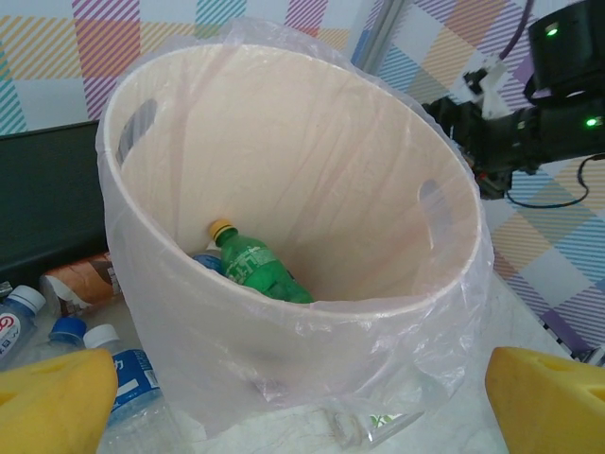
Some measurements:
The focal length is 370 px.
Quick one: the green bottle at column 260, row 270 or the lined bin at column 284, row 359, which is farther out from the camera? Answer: I think the green bottle.
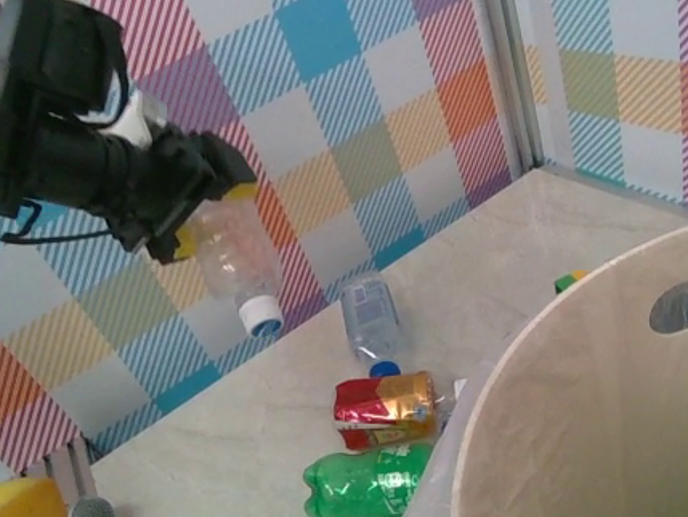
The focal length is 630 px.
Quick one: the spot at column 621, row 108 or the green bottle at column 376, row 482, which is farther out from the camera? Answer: I think the spot at column 621, row 108.
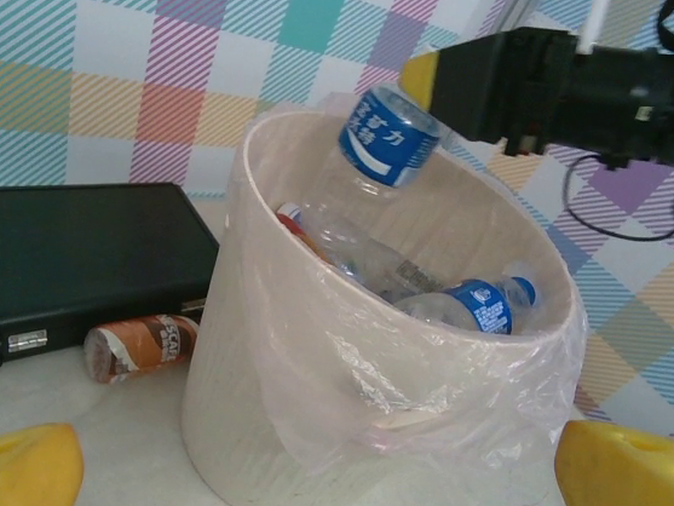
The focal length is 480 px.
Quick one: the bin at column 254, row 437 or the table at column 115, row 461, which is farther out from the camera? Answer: I think the table.
